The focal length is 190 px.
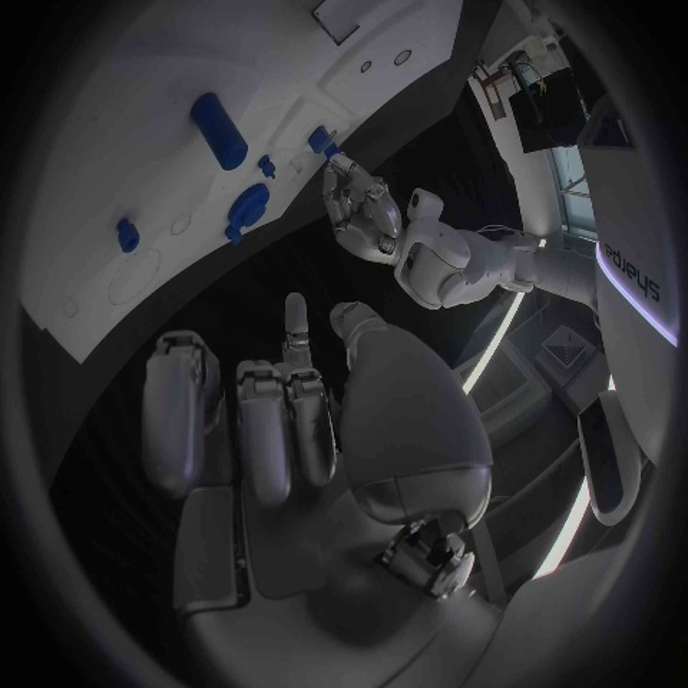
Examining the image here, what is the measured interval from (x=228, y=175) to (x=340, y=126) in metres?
0.158

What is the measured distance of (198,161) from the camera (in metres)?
0.091

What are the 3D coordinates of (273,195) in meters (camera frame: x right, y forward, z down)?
(-0.103, 0.259, -0.184)

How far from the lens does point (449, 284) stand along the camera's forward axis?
0.767 feet

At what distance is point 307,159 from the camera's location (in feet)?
0.769

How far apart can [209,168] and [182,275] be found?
0.183 m

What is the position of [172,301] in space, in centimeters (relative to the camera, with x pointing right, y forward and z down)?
(-28.5, 25.5, -5.6)

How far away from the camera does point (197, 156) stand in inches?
3.41

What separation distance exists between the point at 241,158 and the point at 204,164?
60 millimetres

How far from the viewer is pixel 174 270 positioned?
0.624ft

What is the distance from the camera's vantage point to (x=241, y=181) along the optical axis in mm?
170

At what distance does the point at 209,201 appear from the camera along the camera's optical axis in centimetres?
15.4

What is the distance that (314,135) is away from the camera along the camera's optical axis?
172 millimetres

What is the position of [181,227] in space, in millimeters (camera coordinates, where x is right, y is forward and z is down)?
(-162, 145, -95)

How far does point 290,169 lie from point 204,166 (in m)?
0.160

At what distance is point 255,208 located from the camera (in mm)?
212
